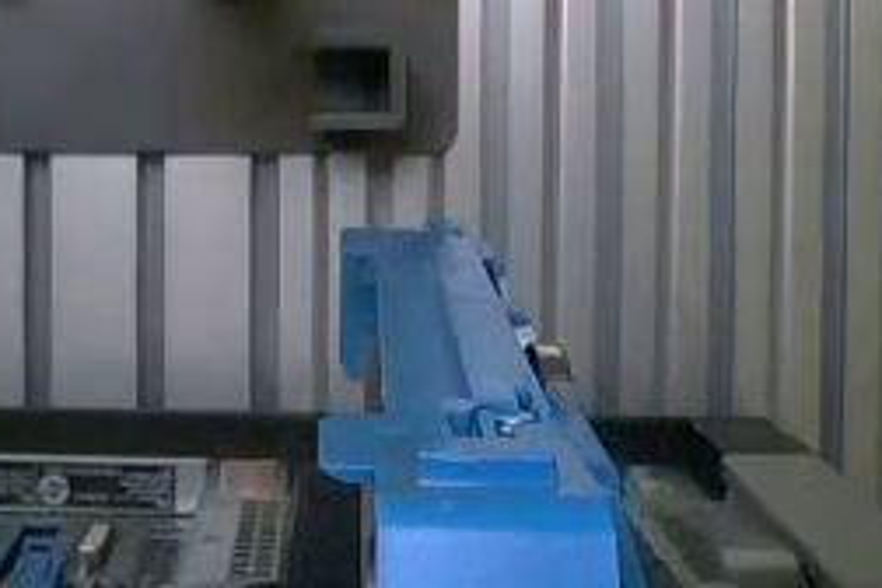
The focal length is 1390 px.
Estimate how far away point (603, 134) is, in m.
0.483
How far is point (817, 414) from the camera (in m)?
0.484
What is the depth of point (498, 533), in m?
0.109
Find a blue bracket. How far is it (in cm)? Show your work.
Pixel: (505, 575)
Endpoints: (374, 580), (629, 533)
Apparent size = sqrt((629 - 374)**2 + (580 - 533)**2) = 259 px
Actual size ~ 2.0 cm
Depth = focal length * actual size / apparent size = 1390 * 2.0 / 259 = 10.7 cm
